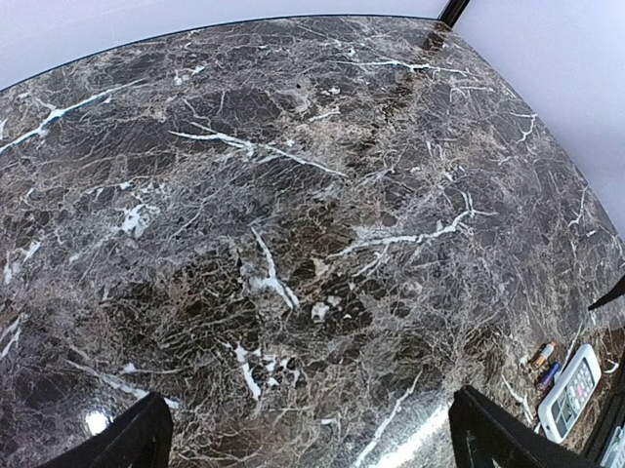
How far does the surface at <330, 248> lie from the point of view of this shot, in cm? It's 27.4 cm away.
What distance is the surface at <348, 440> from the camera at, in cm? Roughly 20.9 cm from the viewpoint.
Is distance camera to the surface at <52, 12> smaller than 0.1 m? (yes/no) no
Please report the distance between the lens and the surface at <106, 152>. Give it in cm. Its depth is about 25.7 cm.
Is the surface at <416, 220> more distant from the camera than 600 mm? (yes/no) no
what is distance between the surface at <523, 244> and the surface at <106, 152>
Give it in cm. Approximately 45.7 cm.
